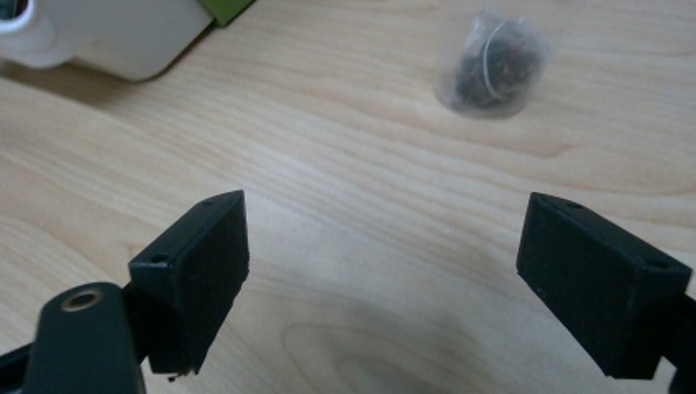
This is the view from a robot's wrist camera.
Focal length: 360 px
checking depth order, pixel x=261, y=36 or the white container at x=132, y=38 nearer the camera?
The white container at x=132, y=38
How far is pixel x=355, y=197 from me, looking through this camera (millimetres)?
155 mm
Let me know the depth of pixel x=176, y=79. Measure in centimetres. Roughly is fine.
21 cm
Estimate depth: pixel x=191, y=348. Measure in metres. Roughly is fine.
0.07 m
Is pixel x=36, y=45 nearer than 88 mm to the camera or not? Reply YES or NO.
NO
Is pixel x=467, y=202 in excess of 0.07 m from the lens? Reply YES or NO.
YES
